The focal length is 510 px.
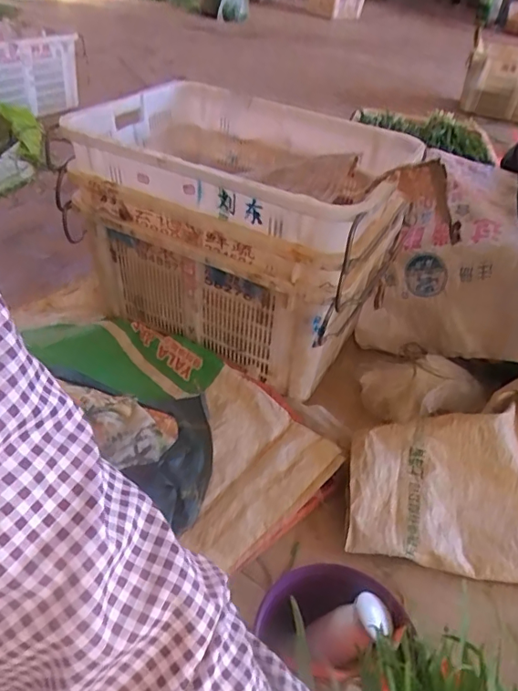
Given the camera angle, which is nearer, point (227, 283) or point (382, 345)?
point (227, 283)

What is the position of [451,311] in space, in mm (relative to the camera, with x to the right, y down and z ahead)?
(501, -89, 1335)

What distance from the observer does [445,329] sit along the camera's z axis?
1360 millimetres

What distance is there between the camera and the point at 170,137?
53.29 inches

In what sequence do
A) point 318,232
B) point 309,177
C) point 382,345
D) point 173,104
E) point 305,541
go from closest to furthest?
point 318,232, point 305,541, point 309,177, point 173,104, point 382,345

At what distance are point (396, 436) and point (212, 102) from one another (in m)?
0.875

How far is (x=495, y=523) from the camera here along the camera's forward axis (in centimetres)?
99.0

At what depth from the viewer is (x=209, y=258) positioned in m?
0.991

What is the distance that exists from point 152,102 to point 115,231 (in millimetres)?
364

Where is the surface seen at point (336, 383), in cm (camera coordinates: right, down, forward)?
(19.4, 9.5, 129.6)

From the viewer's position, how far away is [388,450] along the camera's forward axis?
104.3 cm

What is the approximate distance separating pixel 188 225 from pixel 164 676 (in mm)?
827

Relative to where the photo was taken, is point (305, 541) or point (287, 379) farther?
point (287, 379)

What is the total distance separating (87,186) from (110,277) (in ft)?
0.786

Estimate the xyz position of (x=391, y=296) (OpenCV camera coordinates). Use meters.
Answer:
(0.362, -0.133, 1.401)

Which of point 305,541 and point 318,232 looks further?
point 305,541

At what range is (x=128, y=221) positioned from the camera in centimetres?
104.7

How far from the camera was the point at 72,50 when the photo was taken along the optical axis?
2.159m

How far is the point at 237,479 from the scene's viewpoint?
1.032 meters

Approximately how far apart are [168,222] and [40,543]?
33.06 inches

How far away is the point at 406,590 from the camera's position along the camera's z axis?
0.917 meters

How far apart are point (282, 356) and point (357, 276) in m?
0.240

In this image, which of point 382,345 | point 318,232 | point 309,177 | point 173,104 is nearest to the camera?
point 318,232
